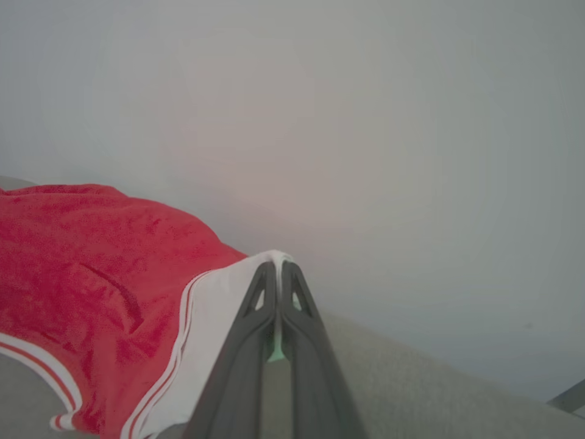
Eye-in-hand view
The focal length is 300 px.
Input: Depth estimate for the spot at column 484, row 44, please.
Output: about 25.8 cm
Input: Distance to the spot at column 512, row 330 exceeds distance to the spot at column 247, row 97 by how much?
Output: about 6.0 cm
Input: How much distance separates the camera from the spot at column 451, row 375?
Output: about 30.3 cm
Input: So how far away from us is the spot at column 326, row 152 in this picture?
Output: about 35.4 cm
Input: please estimate depth for the spot at column 406, row 177
Output: about 34.1 cm
